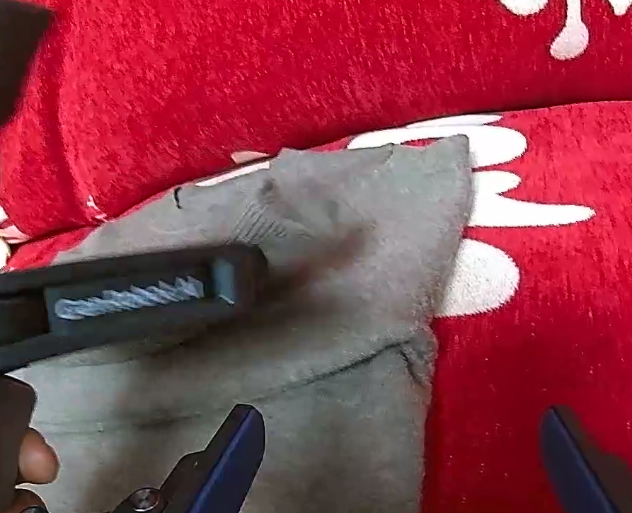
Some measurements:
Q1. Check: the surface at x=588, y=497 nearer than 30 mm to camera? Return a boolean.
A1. False

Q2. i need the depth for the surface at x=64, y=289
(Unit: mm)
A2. Roughly 90 mm.

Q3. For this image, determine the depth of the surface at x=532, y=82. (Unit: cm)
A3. Roughly 28.3 cm.

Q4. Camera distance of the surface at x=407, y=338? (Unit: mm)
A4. Roughly 156 mm.

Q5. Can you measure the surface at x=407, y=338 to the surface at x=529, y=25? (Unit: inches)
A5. Roughly 9.5 in.

